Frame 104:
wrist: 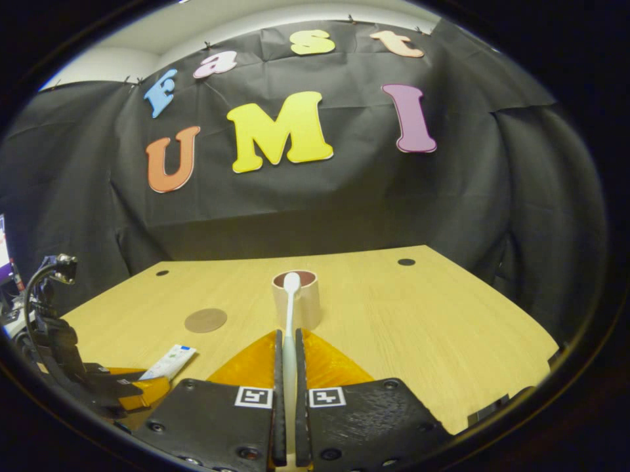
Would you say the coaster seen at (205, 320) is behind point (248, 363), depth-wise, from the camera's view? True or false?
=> True
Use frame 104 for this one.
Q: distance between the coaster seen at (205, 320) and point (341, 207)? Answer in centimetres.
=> The direct distance between the coaster seen at (205, 320) and point (341, 207) works out to 53.6 cm.
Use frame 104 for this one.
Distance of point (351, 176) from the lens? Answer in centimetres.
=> The camera sees point (351, 176) at a depth of 63.6 cm.
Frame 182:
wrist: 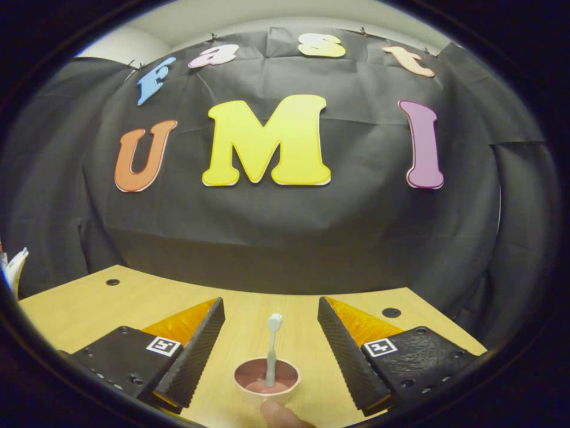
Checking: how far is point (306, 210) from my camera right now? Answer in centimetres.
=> Point (306, 210) appears at a camera distance of 47.4 cm.
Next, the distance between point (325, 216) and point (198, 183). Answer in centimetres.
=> Going straight from point (325, 216) to point (198, 183) covers 36.7 cm.
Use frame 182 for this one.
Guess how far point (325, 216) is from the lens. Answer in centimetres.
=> Looking through the camera, point (325, 216) is about 46.8 cm away.
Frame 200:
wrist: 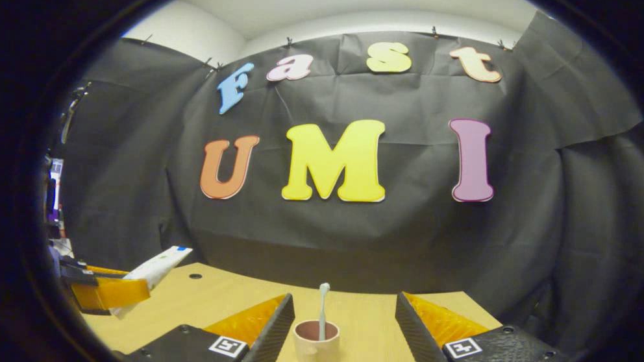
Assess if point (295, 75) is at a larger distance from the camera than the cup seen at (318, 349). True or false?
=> True
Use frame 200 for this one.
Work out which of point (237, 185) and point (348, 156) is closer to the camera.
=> Between point (237, 185) and point (348, 156), the lens is nearest to point (348, 156).
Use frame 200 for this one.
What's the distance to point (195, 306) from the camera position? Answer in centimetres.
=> Along the camera's viewing axis, point (195, 306) is 39.8 cm out.
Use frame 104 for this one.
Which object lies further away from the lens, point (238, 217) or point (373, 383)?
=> Measured from the camera, the farther of point (238, 217) and point (373, 383) is point (238, 217).
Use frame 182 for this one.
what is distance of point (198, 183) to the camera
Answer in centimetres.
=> Seen from the camera, point (198, 183) lies at a depth of 50.4 cm.
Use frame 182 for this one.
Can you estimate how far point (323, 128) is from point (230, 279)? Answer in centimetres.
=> Going straight from point (230, 279) to point (323, 128) covers 55.2 cm.
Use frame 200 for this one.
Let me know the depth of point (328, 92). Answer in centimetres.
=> Point (328, 92) appears at a camera distance of 79.5 cm.
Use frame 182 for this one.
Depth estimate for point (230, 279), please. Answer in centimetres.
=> The camera is separated from point (230, 279) by 51.1 cm.
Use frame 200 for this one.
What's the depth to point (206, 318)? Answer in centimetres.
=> Measured from the camera, point (206, 318) is 34.8 cm away.
